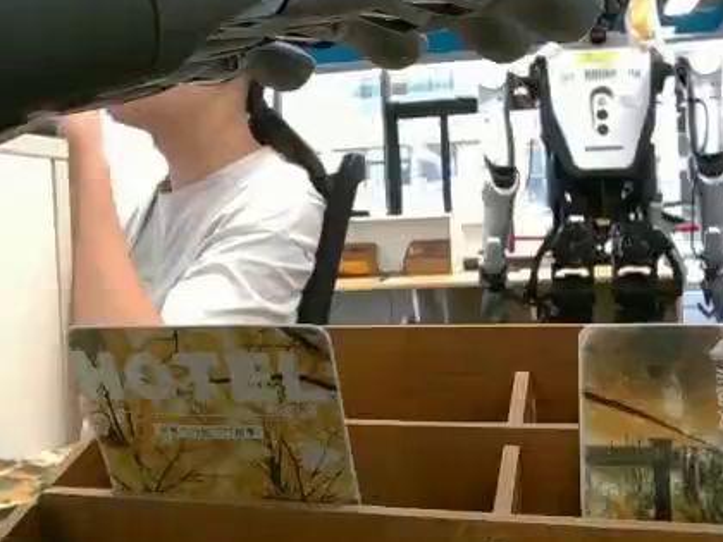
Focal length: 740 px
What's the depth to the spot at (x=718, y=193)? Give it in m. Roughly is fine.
1.83 metres
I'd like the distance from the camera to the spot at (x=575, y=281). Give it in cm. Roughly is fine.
190 centimetres
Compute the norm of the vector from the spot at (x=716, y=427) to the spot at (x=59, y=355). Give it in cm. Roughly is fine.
51 centimetres
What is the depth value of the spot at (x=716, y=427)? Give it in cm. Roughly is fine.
13 centimetres
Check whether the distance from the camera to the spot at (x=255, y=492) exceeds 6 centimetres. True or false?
true
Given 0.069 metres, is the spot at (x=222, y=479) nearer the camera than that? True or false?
false
